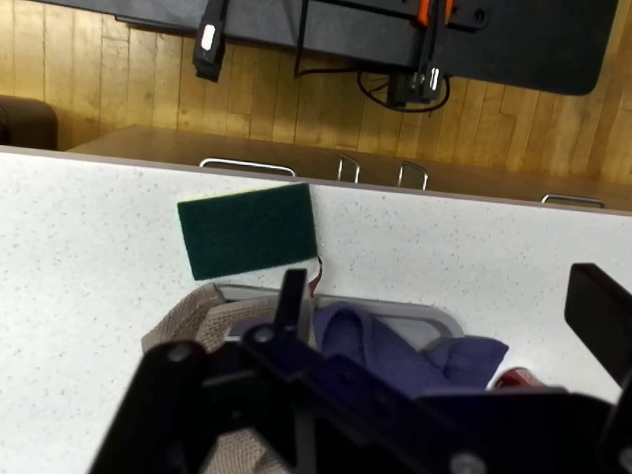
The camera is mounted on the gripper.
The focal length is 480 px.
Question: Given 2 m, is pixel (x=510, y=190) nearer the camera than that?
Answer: yes

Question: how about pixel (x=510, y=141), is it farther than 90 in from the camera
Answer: no

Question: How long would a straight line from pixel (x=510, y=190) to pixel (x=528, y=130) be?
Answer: My estimate is 373 mm.

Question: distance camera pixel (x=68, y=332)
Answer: About 424 mm from the camera.

